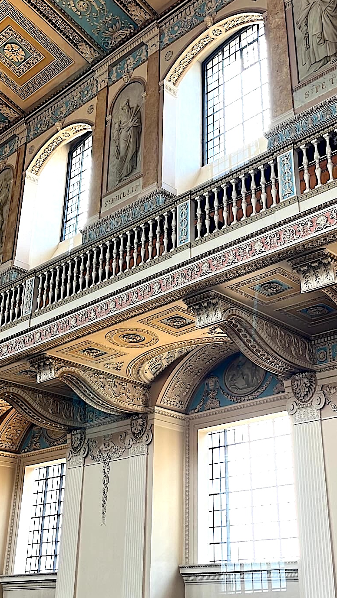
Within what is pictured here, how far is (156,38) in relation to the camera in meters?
13.9

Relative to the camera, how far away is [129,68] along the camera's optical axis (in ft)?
46.8

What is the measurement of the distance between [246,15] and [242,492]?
808cm

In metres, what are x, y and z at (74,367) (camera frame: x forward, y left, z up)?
(12.96, 1.64, -1.19)

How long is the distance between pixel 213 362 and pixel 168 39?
6.13 metres

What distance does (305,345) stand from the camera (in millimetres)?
11324

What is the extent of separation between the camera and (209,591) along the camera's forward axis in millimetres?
12345

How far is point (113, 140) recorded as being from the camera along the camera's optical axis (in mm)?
13897

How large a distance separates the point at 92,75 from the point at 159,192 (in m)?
4.46

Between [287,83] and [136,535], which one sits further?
[136,535]

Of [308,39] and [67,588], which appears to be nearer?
[308,39]

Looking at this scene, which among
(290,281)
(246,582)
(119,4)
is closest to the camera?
(290,281)

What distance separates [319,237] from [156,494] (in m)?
6.22

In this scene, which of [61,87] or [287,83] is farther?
[61,87]

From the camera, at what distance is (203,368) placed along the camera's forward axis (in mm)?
13411

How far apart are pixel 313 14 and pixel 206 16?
8.87 ft

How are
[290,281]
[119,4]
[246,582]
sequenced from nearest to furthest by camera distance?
[290,281] < [246,582] < [119,4]

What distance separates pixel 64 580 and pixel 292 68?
9.93 m

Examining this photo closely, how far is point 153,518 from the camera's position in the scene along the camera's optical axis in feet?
41.7

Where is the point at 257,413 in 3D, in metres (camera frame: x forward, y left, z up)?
(12.47, -1.48, -1.90)

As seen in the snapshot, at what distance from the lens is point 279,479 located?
1203 cm

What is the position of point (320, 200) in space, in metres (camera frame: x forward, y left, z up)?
(8.78, -1.83, 1.18)

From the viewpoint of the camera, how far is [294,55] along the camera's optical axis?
36.1 ft
